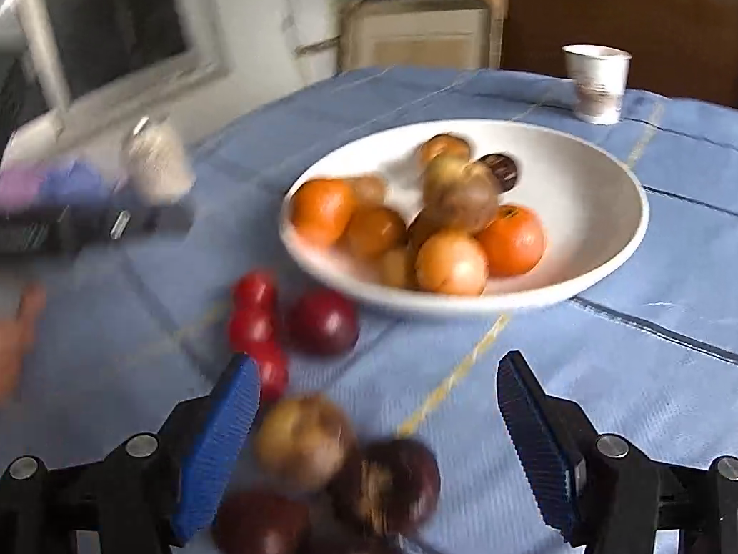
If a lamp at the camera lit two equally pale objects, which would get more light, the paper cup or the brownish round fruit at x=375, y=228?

The brownish round fruit

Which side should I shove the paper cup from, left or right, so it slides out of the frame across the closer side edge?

Left

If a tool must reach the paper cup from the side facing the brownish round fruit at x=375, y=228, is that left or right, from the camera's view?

Left

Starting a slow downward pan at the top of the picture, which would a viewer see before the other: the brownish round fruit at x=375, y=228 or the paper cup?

The paper cup

